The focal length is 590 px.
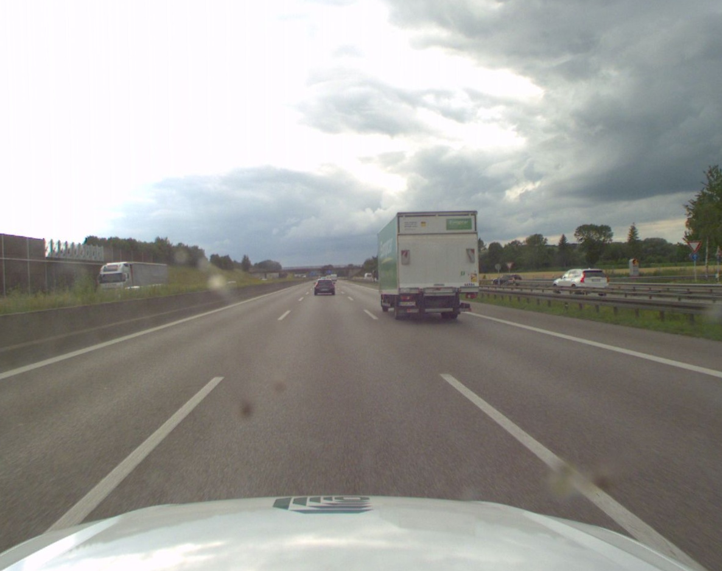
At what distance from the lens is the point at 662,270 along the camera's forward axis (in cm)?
6971

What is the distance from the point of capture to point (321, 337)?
583 inches

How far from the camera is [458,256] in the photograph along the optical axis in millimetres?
17649

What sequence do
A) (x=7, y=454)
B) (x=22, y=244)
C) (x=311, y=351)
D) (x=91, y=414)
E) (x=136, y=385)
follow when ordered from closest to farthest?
1. (x=7, y=454)
2. (x=91, y=414)
3. (x=136, y=385)
4. (x=311, y=351)
5. (x=22, y=244)

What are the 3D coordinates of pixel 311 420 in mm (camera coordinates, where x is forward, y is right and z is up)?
(6263, -549, -1411)

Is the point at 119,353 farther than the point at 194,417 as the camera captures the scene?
Yes

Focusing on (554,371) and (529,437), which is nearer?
(529,437)

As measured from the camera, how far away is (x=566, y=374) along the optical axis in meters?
9.10

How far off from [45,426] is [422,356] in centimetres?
683

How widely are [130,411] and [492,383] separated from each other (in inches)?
189

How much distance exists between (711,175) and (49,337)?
76.2 meters

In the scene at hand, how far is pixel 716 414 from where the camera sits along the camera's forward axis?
253 inches

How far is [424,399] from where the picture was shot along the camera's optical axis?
24.3ft

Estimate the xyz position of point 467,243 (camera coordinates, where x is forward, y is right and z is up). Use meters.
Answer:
(17.65, 3.05, 1.24)

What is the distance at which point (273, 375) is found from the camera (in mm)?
9067

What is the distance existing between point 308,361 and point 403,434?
5143mm

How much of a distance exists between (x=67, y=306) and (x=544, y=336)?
11.5 metres

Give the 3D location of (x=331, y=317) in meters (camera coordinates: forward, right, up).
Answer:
(22.09, -1.21, -1.16)

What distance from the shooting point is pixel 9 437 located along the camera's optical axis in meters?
5.59

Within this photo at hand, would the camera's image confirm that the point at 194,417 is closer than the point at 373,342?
Yes

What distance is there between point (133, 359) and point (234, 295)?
2768 cm

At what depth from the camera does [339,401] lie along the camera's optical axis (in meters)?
7.16

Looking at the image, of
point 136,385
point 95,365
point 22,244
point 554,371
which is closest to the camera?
point 136,385
